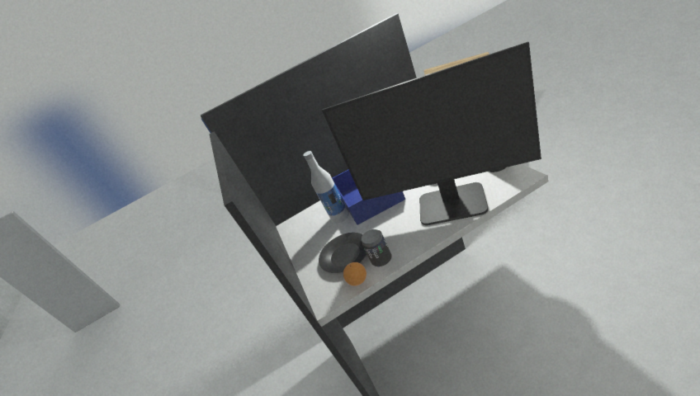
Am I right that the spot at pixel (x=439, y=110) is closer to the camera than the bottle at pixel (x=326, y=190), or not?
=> yes
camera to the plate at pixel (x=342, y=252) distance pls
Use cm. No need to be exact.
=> 127
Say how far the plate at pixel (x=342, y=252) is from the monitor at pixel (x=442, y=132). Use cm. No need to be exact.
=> 52
